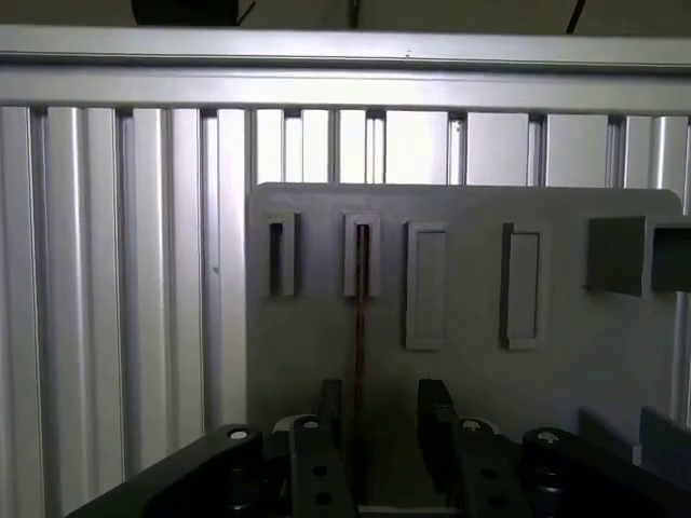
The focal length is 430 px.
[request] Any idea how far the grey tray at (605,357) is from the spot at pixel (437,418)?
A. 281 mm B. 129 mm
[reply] B
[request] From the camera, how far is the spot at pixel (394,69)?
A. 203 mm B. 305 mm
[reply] A
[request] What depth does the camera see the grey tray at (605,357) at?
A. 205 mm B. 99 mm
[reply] A
